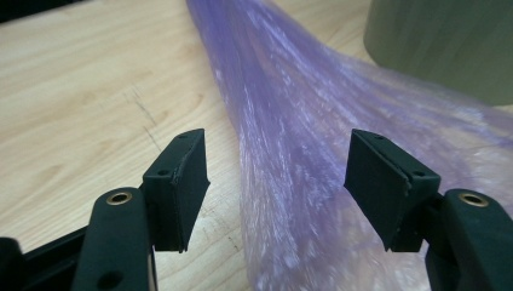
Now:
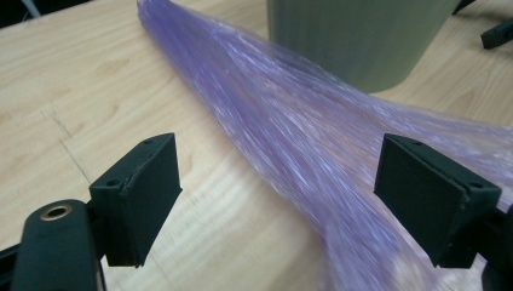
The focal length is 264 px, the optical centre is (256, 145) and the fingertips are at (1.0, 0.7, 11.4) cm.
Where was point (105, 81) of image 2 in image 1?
[187, 66]
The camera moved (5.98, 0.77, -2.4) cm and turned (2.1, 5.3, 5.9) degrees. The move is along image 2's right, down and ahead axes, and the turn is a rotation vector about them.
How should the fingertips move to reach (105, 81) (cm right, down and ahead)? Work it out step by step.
In image 1: (187, 66)
Lens distortion: small
Without the rotation = (187, 66) rotated by (-2.1, -5.3, -5.9) degrees = (154, 83)
Shift in x = 154 − 105 = 49 px
Pixels from centre = 154 − 256 = -102 px
Depth = (focal length × move right − pixels from centre × move ahead) / shift = (264 × 5.98 − (-102) × (-2.4)) / 49 = (1578.72 − 244.8) / 49 = 1333.92 / 49 = 27.2 cm
Right of the camera ≈ -15.7 cm
Down from the camera ≈ -6.7 cm
From the fingertips = (right, down, depth) − fingertips = (-15.7, -6.7, 27.2) − (1.0, 0.7, 11.4) = (-16.7, -7.4, 15.8) cm
Between the fingers? no
